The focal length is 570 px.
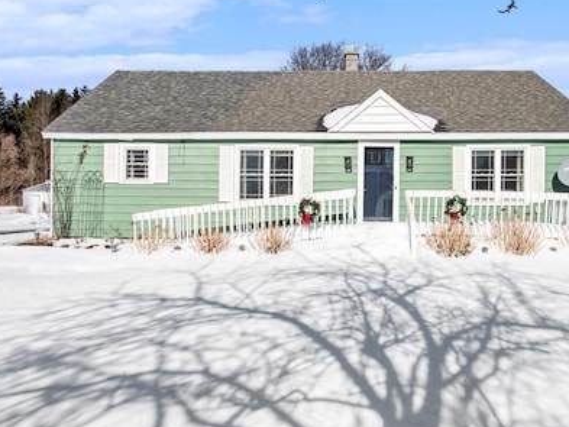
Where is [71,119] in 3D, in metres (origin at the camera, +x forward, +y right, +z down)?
(17.22, -6.15, -2.75)

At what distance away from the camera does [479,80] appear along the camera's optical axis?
59.5 feet

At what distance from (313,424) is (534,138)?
13130 millimetres

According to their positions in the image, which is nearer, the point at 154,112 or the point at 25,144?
the point at 154,112

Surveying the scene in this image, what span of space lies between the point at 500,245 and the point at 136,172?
10.4 meters

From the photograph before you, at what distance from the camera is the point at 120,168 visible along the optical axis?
655 inches

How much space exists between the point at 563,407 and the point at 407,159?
11.9 meters

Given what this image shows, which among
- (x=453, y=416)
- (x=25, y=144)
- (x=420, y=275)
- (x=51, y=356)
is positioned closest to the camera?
(x=453, y=416)

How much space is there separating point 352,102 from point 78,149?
8.14m

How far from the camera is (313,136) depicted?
15.5m

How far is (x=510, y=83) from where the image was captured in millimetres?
17778

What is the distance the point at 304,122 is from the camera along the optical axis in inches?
635

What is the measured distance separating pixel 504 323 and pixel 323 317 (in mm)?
1934

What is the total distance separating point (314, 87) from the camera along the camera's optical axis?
736 inches

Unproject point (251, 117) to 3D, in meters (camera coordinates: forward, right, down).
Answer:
(16.60, -0.94, -2.77)

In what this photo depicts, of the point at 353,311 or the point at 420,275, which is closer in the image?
the point at 353,311

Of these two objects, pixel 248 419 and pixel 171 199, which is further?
pixel 171 199

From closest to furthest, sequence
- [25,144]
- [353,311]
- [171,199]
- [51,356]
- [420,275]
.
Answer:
[51,356] → [353,311] → [420,275] → [171,199] → [25,144]

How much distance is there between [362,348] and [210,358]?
1.34m

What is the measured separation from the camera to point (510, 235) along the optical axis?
10.8 metres

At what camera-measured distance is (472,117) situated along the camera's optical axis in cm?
1553

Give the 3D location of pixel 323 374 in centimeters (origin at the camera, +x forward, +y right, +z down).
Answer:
(452, 31, 127)

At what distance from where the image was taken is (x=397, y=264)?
994 cm
